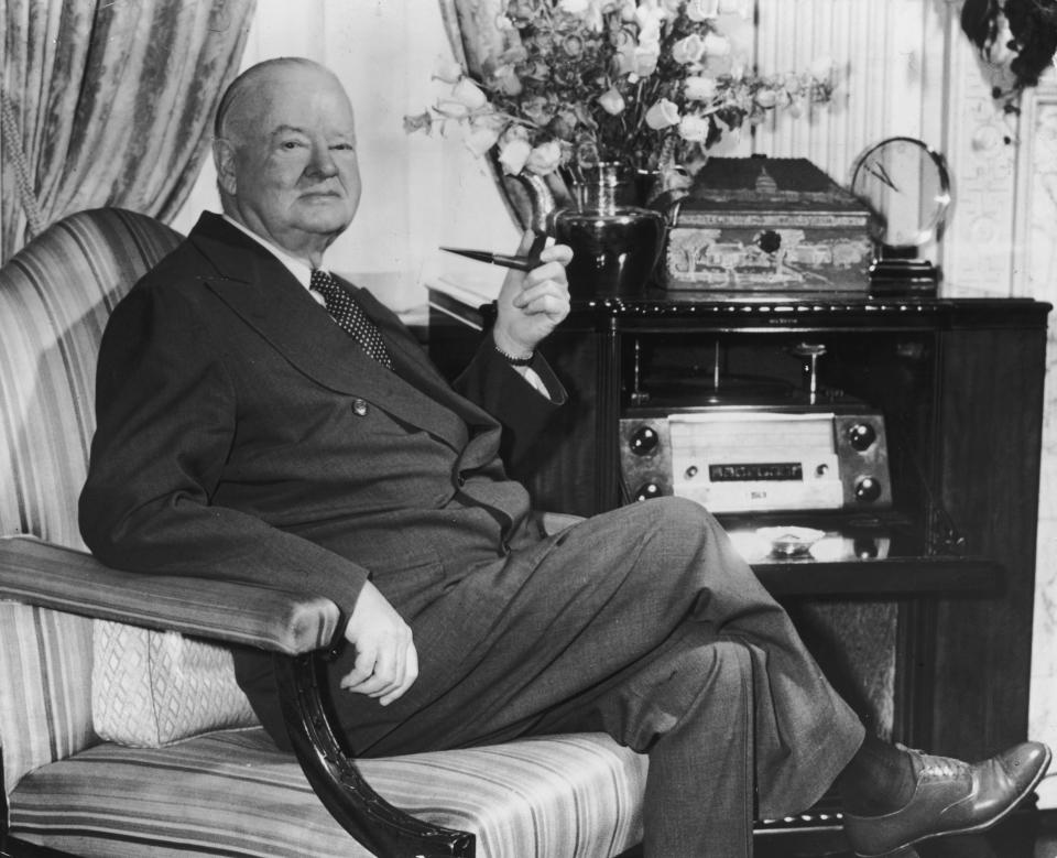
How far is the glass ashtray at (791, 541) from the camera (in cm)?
258.0
